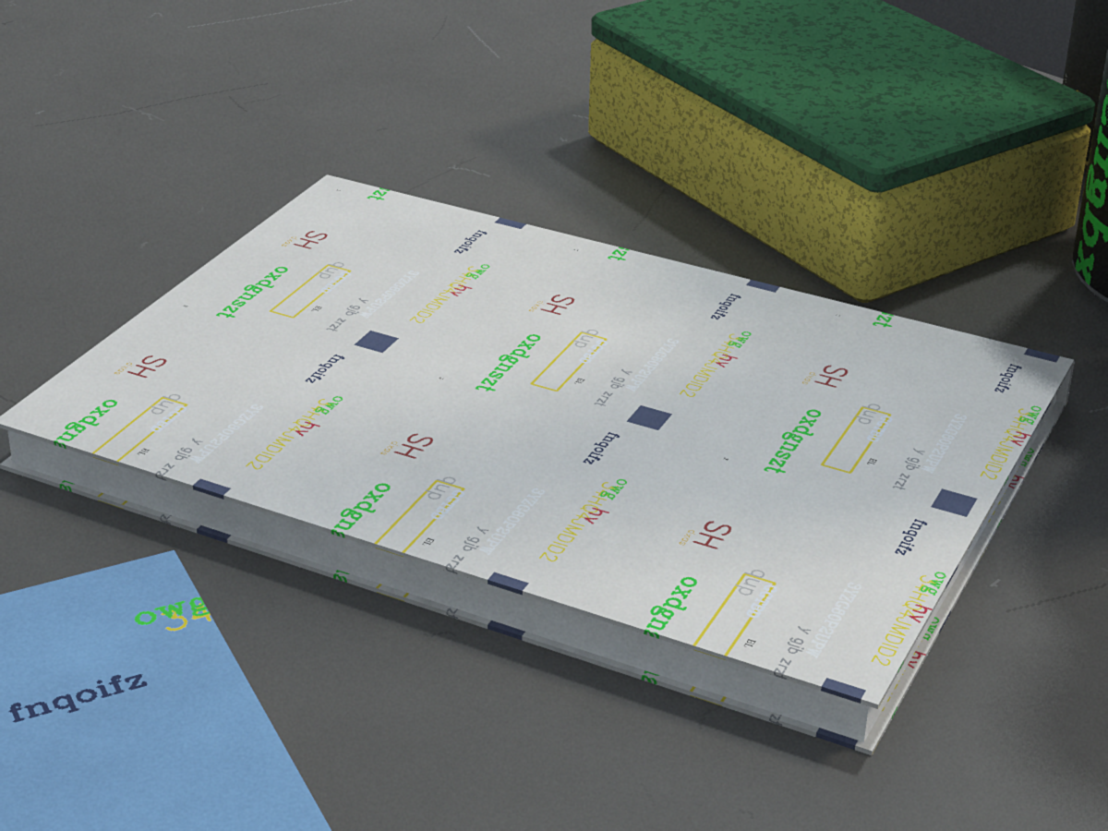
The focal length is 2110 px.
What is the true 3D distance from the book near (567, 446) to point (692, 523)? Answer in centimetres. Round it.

3

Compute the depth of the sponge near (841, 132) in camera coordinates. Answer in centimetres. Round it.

48

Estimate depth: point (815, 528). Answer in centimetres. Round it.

39

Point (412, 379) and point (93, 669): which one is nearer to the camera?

point (93, 669)

